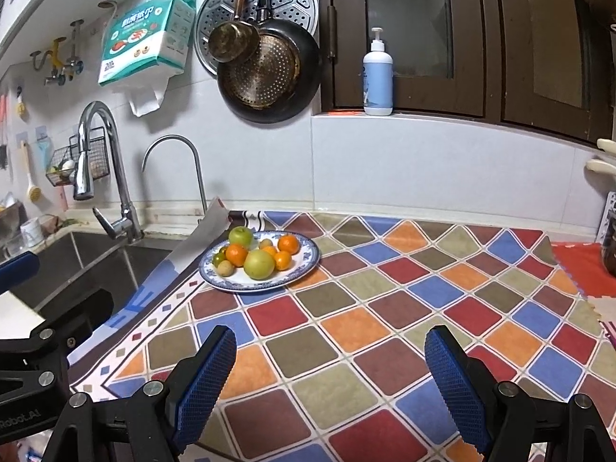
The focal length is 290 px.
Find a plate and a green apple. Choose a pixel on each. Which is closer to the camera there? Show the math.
Plate: at (306, 260), depth: about 50.7 cm
Green apple: at (259, 264), depth: about 44.8 cm
Depths: 44.8 < 50.7
Answer: green apple
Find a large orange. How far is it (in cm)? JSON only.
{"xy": [235, 251], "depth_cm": 48.9}
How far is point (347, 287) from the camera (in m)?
0.450
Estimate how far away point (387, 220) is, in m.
0.590
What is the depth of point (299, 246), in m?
0.542
